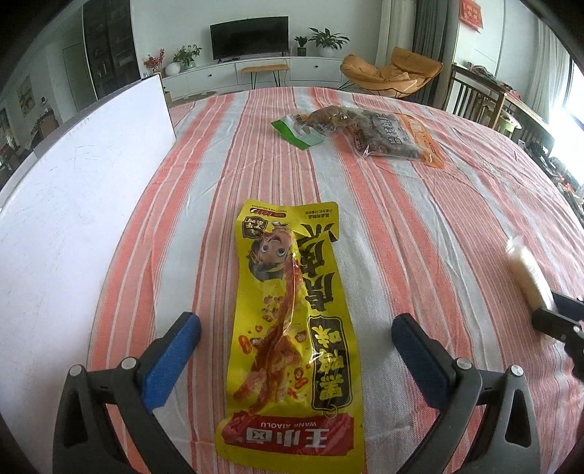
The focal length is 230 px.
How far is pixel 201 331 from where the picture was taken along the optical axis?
0.123 meters

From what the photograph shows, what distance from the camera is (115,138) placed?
5.50 inches

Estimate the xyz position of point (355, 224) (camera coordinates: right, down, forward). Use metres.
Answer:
(0.049, -0.022, 0.173)

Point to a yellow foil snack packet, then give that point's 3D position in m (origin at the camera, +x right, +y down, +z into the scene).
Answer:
(292, 328), at (-0.001, 0.040, 0.113)

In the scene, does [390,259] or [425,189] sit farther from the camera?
[425,189]

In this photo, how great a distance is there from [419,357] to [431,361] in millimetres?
11

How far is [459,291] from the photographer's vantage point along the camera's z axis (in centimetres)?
13.6

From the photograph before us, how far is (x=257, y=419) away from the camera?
0.285ft

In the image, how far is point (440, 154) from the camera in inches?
9.96

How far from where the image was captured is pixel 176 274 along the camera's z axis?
146 millimetres

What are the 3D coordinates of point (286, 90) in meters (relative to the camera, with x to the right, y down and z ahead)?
(-0.016, -0.347, 0.392)

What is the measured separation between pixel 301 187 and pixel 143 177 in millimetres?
176

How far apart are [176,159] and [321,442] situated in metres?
0.307

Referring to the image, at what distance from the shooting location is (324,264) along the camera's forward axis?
145 mm

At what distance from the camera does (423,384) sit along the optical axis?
7.2cm

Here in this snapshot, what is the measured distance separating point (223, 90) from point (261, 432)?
292.0 centimetres

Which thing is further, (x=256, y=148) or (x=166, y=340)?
(x=256, y=148)

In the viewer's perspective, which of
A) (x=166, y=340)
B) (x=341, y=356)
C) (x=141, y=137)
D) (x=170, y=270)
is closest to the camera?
(x=166, y=340)
